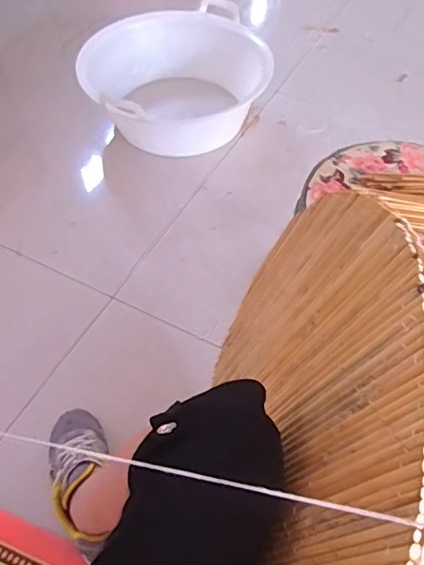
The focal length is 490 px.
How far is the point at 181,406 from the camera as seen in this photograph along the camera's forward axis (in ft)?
1.444

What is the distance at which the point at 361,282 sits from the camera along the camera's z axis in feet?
1.439

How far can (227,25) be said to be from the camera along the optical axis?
4.523 feet

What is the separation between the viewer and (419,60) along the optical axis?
149.1 centimetres

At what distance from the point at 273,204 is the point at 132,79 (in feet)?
1.820

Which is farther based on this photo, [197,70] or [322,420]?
[197,70]

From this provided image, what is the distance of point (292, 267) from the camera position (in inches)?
24.07

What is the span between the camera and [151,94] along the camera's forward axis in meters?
1.381

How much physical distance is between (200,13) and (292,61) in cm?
31.6

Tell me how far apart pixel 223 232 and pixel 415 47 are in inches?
37.60

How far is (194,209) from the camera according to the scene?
113.0 centimetres

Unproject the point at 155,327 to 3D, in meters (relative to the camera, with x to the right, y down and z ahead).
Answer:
(-0.108, 0.087, 0.957)

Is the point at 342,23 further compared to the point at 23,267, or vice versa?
the point at 342,23

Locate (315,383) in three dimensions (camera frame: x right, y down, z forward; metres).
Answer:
(0.098, 0.096, 0.455)

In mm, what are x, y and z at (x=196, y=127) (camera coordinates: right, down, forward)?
(-37, -379, 1226)

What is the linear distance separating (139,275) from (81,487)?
48.1 centimetres

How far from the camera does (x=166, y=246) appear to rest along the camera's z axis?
3.543ft

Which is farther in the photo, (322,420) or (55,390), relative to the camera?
(55,390)

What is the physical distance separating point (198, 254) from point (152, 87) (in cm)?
57.9

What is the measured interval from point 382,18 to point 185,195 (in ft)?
3.306

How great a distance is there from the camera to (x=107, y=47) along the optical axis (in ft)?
4.287

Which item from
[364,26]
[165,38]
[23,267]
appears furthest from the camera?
[364,26]

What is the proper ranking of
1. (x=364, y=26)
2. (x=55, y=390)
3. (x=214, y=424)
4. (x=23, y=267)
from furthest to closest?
(x=364, y=26) → (x=23, y=267) → (x=55, y=390) → (x=214, y=424)
